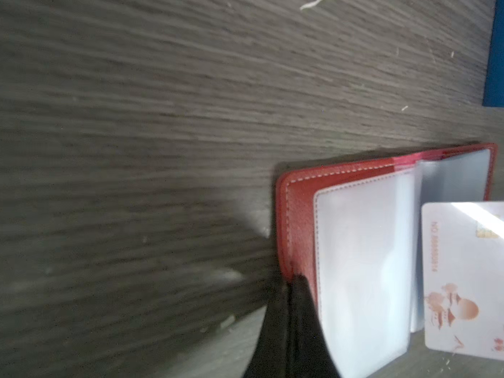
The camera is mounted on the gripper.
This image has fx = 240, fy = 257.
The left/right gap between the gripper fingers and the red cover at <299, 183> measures 6 mm to the right.
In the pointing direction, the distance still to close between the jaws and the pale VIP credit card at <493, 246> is 20 mm.
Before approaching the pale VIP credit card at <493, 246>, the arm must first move 98 mm to the right and 2 mm up.
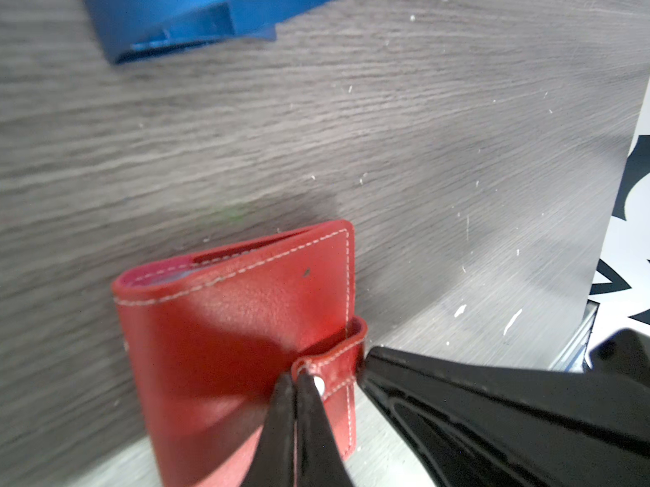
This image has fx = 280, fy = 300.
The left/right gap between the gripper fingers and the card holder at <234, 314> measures 14 mm to the left.
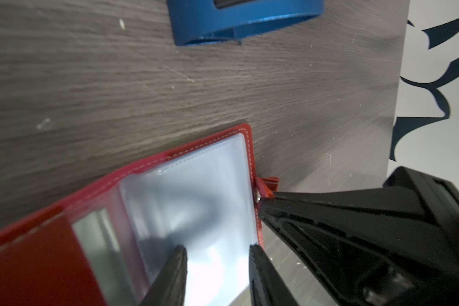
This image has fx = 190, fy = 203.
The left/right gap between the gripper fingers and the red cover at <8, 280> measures 63 mm to the left.
